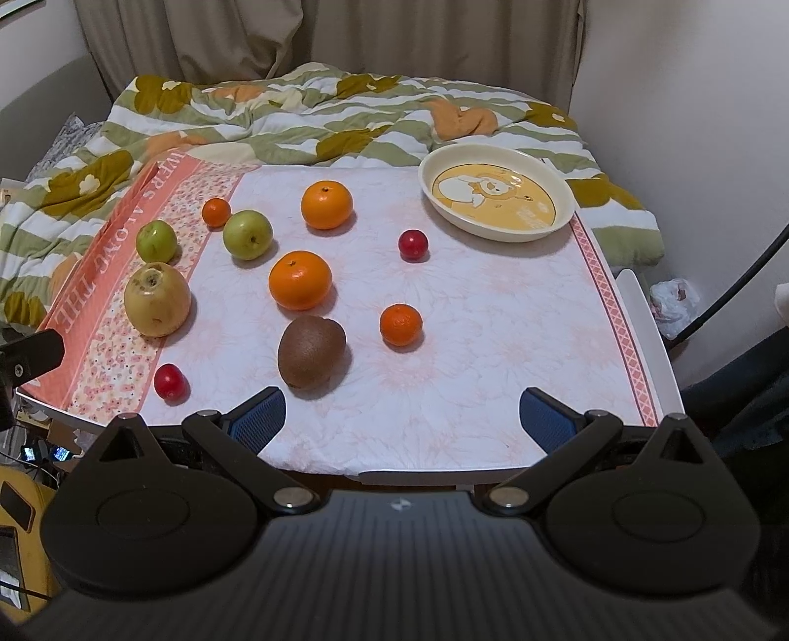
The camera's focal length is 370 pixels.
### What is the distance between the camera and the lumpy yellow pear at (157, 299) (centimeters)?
Around 28.2 centimeters.

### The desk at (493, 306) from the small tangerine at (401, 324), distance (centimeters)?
roughly 10.3 centimeters

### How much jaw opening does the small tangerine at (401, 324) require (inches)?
1.4 inches or so.

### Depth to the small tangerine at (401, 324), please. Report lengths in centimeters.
30.4 centimeters from the camera.

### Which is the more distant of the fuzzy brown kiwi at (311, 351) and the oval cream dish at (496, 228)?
It would be the oval cream dish.

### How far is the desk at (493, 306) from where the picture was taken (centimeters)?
Roughly 35.1 centimeters from the viewpoint.

